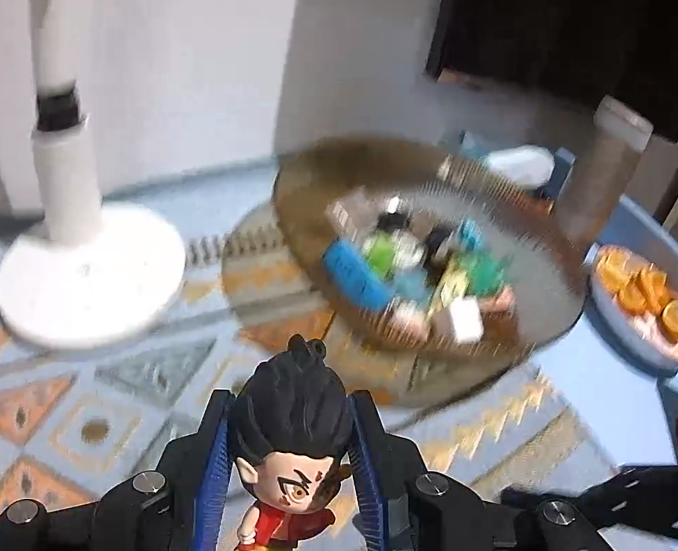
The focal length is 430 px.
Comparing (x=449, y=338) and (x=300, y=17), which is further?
(x=300, y=17)

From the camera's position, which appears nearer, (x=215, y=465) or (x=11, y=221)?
(x=215, y=465)

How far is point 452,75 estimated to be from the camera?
1.135ft

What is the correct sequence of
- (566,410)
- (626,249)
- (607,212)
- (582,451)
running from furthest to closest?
1. (626,249)
2. (607,212)
3. (566,410)
4. (582,451)

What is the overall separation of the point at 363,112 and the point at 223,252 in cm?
23.4

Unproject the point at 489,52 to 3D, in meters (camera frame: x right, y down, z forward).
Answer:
(0.146, -0.208, 0.345)

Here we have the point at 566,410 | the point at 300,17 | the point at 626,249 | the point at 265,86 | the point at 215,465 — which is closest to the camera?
the point at 215,465

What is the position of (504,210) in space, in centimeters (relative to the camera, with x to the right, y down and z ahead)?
(17.3, -6.8, 41.7)

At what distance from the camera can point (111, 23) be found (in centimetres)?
26.0

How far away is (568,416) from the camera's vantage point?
29.9cm

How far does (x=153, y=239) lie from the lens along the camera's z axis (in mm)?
320

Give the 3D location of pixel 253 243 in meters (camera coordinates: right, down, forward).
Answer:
(-0.074, -0.028, 0.367)

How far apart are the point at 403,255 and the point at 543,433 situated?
0.626 feet

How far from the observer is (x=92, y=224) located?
295 millimetres

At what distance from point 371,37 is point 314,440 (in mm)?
416

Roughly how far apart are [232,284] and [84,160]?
0.150 metres

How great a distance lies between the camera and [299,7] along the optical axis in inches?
13.29

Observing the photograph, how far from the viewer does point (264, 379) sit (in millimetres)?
109

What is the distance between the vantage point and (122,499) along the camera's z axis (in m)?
0.065

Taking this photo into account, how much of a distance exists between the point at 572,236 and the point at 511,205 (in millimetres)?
108

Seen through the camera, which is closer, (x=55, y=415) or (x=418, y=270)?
(x=55, y=415)

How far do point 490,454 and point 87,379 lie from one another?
0.275m

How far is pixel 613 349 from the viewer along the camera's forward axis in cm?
37.6
